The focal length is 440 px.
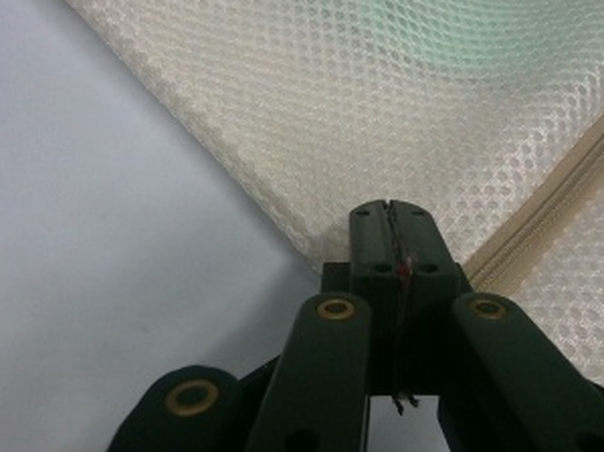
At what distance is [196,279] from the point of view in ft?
0.368

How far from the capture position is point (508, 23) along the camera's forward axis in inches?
5.75

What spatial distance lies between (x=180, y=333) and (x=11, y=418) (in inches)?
1.48

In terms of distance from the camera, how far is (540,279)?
0.369 feet

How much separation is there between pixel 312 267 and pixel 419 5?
0.316 ft

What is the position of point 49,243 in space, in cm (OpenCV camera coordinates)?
(-6.3, 0.4, 11.6)

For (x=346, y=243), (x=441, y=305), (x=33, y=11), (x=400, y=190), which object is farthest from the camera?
(x=33, y=11)

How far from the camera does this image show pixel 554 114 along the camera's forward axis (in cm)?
12.4

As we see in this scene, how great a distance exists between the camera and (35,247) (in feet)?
0.378

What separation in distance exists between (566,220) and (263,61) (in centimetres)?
10.2

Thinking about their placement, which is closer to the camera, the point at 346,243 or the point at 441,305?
the point at 441,305

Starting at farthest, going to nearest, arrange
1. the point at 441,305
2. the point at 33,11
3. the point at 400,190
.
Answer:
the point at 33,11, the point at 400,190, the point at 441,305

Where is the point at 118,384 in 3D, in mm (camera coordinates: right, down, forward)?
(-41, 36, 102)

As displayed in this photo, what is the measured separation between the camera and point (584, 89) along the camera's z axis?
0.128 m

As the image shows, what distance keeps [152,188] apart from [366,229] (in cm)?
6.4

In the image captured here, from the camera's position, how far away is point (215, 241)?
0.116 meters

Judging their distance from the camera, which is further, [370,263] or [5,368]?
[5,368]

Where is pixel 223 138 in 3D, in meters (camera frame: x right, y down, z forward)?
(-0.021, -0.024, 0.123)

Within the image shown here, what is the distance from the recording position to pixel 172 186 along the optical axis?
12.2cm

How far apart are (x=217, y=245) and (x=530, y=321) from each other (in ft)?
0.253

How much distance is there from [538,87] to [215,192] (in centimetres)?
10.3

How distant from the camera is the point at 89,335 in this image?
0.107 meters
